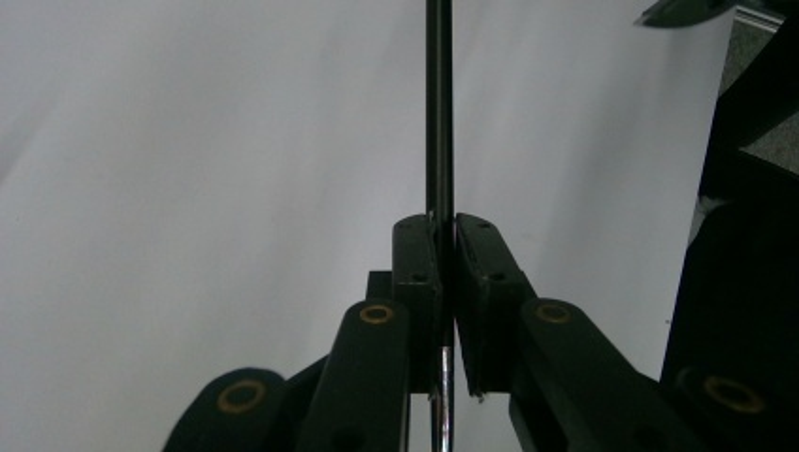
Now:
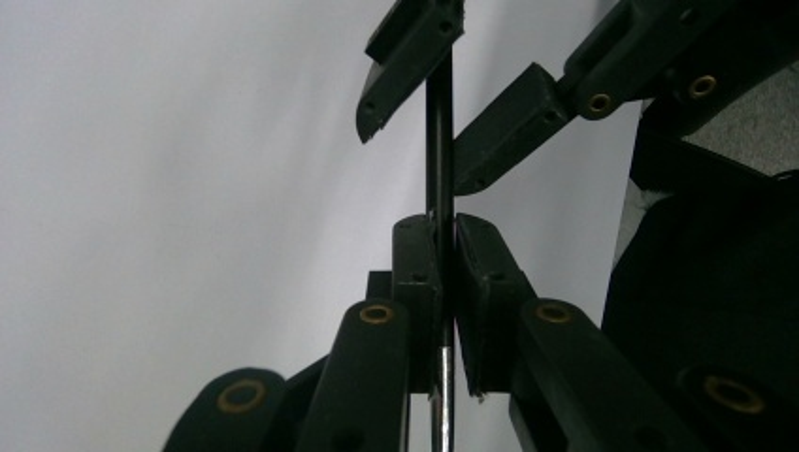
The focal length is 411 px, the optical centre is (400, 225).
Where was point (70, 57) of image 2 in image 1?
[143, 17]
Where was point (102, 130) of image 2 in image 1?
[170, 87]
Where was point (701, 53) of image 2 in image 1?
moved
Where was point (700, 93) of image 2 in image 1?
moved
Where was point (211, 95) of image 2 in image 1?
[276, 55]
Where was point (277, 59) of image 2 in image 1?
[342, 22]
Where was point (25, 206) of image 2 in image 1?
[95, 156]
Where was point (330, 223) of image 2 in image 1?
[392, 185]
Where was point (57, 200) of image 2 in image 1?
[125, 152]
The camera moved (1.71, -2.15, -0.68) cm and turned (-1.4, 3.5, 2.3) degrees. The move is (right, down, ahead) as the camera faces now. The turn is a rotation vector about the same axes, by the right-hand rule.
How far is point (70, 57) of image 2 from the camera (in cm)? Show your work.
Match in image 1: (143, 17)
Lens distortion: small
Corrected for the turn = (143, 17) rotated by (1.4, -3.5, -2.3) degrees = (94, 7)
Shift in y = 7 - 57 = -50 px
Pixels from centre = 7 - 225 = -218 px
Depth = (focal length * move down - pixels from centre * move ahead) / shift = (411 * (-2.15) - (-218) * (-0.68)) / (-50) = (-883.65 - 148.24) / (-50) = -1031.89 / (-50) = 20.6 cm
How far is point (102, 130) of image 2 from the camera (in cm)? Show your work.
Match in image 1: (170, 87)
Lens distortion: small
Corrected for the turn = (170, 87) rotated by (1.4, -3.5, -2.3) degrees = (128, 81)
Shift in y = 81 - 130 = -49 px
Pixels from centre = 81 - 225 = -144 px
Depth = (focal length * move down - pixels from centre * move ahead) / shift = (411 * (-2.15) - (-144) * (-0.68)) / (-49) = (-883.65 - 97.92) / (-49) = -981.57 / (-49) = 20.0 cm
